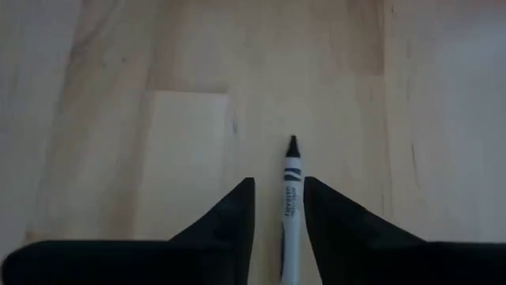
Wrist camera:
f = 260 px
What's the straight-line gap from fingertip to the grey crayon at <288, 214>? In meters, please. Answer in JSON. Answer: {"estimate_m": 0.014}
